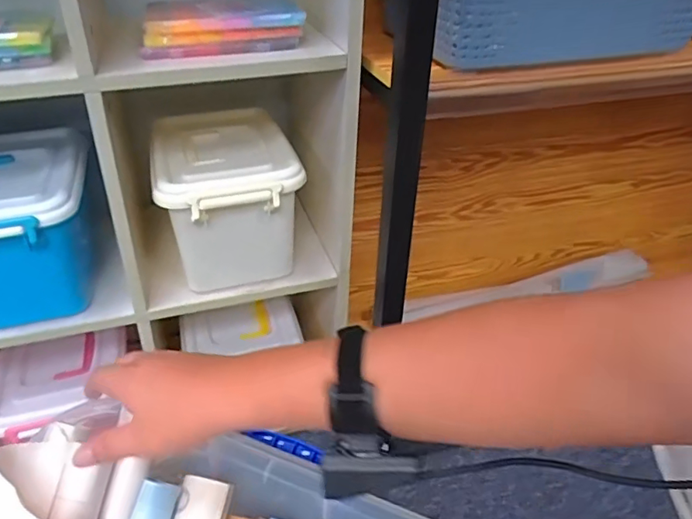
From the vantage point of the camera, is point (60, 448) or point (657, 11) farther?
point (657, 11)

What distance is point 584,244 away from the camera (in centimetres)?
123.9

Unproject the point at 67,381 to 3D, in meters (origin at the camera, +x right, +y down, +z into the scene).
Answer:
(-0.437, 0.190, 0.828)

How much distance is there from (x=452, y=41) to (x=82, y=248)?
1.859ft

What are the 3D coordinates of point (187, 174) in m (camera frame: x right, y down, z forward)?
(-0.208, -0.112, 0.688)

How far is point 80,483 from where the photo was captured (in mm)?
475

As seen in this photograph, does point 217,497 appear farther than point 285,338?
No

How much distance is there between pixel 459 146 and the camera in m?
0.985

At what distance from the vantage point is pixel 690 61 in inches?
26.55

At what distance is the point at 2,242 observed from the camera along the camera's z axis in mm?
620

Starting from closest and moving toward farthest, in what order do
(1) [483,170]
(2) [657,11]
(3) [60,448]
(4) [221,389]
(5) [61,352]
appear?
(4) [221,389] → (3) [60,448] → (2) [657,11] → (5) [61,352] → (1) [483,170]

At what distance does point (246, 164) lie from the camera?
0.713 m

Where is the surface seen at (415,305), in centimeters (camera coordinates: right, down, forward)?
(13.9, 9.1, 110.4)

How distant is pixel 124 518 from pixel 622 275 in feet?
3.520

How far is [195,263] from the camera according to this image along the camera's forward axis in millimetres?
737

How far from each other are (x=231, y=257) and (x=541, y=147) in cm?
64.4

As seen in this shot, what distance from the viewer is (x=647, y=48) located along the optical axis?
2.141 ft

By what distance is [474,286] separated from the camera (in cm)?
118.9

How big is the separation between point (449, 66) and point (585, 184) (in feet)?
2.095

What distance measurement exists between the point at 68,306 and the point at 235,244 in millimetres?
245

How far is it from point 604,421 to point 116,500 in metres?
0.412

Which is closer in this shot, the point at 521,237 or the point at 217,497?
the point at 217,497

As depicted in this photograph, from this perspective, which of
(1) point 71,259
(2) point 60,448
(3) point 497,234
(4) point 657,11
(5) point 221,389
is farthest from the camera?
(3) point 497,234
